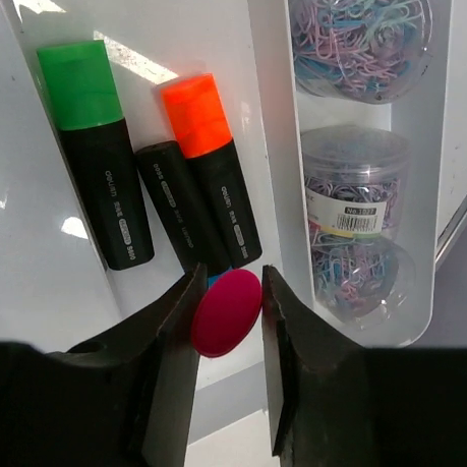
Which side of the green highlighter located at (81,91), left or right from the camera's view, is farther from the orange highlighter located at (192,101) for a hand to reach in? Left.
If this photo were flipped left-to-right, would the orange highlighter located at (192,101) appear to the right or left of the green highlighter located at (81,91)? Left.
